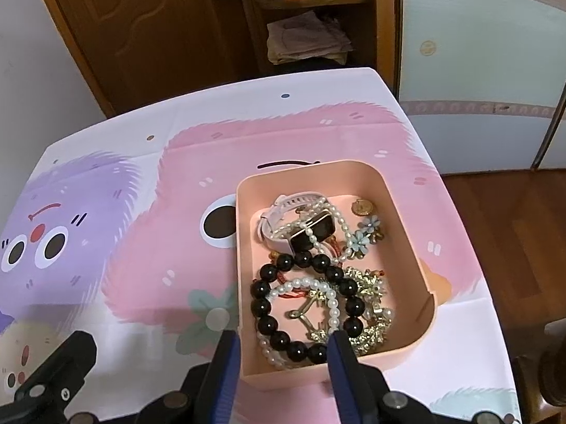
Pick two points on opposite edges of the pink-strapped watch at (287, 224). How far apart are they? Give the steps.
Real size: about 6.7 cm
Edge pixels: (257, 232), (331, 213)
Size in the image = sqrt((331 - 257)^2 + (232 - 213)^2) = 76 px
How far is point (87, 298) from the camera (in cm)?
29.4
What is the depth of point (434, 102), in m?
0.86
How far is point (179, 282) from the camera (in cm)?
28.7
